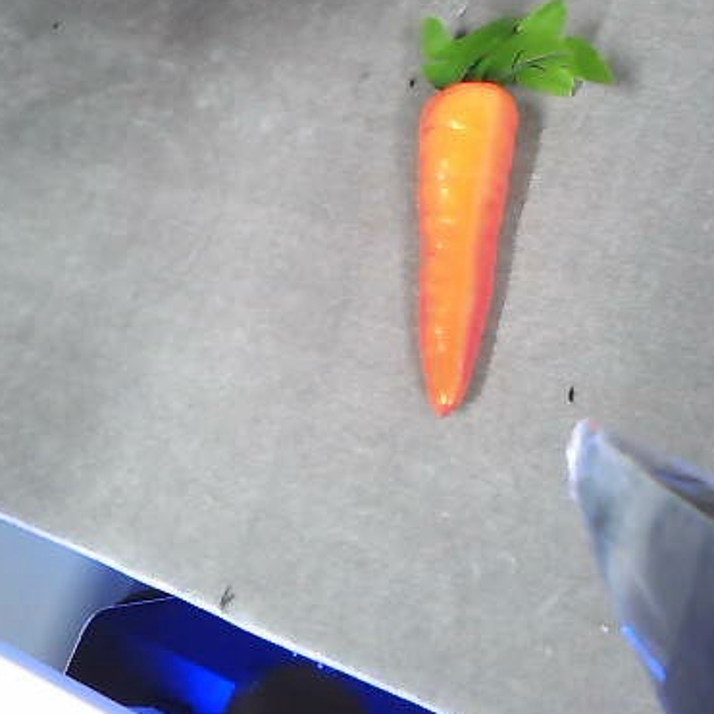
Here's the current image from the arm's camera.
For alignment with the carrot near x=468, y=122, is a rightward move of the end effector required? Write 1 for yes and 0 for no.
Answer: 1
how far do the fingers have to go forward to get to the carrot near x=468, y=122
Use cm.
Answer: 24.5 centimetres
